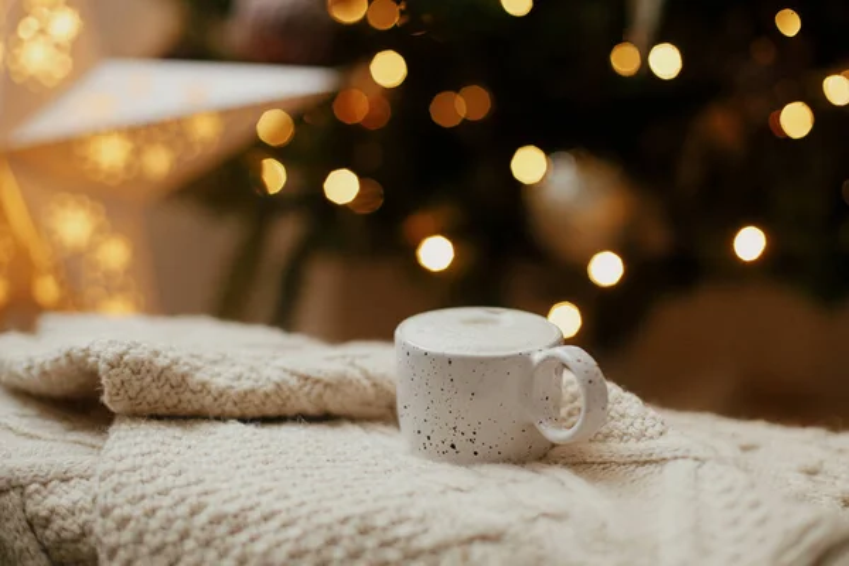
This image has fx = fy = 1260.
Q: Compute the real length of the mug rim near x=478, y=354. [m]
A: 0.093m
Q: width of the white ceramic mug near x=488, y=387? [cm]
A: 11.1cm
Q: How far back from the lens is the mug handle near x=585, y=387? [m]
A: 0.641m
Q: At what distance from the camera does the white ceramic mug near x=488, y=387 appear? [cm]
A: 66.0cm
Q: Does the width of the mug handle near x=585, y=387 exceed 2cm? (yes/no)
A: yes
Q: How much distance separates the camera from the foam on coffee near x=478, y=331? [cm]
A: 68.9cm
